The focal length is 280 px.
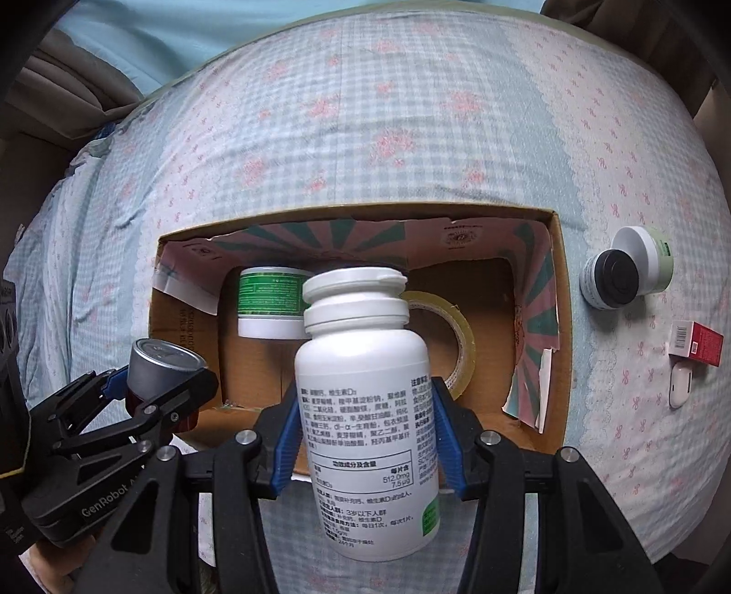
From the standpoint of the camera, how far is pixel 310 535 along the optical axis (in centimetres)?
24.6

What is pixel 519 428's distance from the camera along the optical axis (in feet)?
0.586

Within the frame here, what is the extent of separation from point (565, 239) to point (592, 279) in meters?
0.052

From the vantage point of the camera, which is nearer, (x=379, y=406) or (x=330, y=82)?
(x=379, y=406)

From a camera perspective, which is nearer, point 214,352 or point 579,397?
point 579,397

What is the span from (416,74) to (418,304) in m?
0.298

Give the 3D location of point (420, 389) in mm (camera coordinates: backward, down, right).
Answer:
(-84, 24, 17)

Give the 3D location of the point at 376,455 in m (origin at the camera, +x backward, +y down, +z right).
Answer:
(-0.074, 0.041, 0.003)

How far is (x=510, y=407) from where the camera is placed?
20.0 cm

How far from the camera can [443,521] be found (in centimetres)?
22.3

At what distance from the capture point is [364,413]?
7.7 centimetres

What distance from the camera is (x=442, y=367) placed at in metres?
0.236

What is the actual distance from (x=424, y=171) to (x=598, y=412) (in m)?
0.305

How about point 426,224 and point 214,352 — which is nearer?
point 426,224

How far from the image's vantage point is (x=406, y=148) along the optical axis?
253mm

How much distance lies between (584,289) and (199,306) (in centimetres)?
37.4

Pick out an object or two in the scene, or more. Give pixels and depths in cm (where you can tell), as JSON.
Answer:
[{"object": "white pill bottle", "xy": [365, 411], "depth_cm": 7.7}, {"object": "white earbud case", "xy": [680, 389]}, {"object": "black-lidded jar", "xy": [613, 280]}]

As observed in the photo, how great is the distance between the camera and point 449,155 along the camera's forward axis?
0.243 m
